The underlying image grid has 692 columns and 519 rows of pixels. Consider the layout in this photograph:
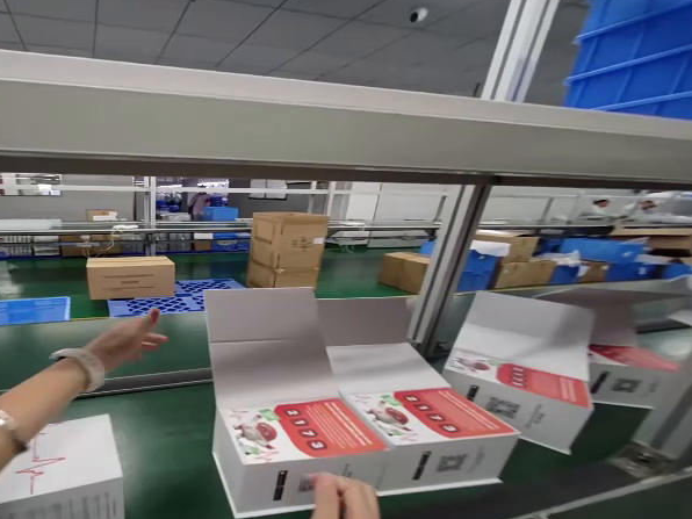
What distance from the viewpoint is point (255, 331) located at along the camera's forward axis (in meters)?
0.467

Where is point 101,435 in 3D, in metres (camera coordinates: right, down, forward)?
(-0.231, 0.241, 0.294)

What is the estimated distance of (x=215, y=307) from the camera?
1.481 feet

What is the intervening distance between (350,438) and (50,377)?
32.6cm

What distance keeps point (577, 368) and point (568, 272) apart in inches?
228.35

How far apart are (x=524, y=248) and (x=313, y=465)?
4.892 metres

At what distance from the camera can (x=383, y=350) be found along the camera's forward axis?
0.620 metres

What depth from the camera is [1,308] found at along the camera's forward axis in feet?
3.473

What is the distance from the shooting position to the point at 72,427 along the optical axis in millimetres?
293

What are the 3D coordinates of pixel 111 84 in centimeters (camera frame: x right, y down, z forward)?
(-9.9, -10.6, 14.2)

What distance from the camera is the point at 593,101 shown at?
61.1 centimetres

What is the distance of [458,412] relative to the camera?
53.0 centimetres

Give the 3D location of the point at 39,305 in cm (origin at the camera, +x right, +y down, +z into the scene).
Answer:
(-122.3, 24.8, 116.2)

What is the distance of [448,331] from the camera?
2.906 feet

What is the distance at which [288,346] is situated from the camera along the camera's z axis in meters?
0.488

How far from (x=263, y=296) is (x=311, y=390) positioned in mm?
171
